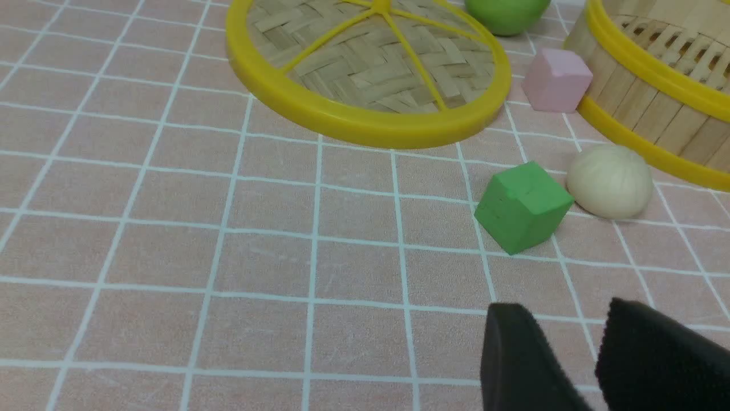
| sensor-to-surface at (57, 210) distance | 9.8 inches. |
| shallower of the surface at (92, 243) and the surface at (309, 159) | The surface at (92, 243). |
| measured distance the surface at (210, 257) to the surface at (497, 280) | 5.8 inches. |
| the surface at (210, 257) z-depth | 9.8 inches. |
